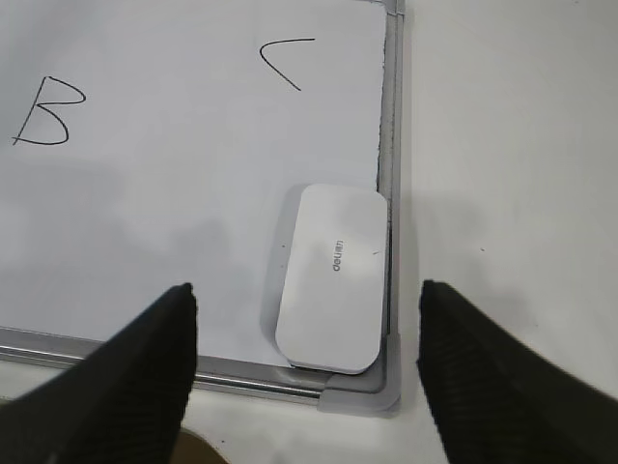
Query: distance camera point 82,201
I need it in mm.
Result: 365 millimeters
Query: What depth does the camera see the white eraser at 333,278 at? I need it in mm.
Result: 297 millimeters
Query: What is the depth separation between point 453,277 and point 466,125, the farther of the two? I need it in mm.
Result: 90 millimeters
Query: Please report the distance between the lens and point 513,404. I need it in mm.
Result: 75 millimeters
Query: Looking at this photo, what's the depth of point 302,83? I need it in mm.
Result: 452 millimeters
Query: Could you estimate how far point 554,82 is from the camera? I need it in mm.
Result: 481 millimeters
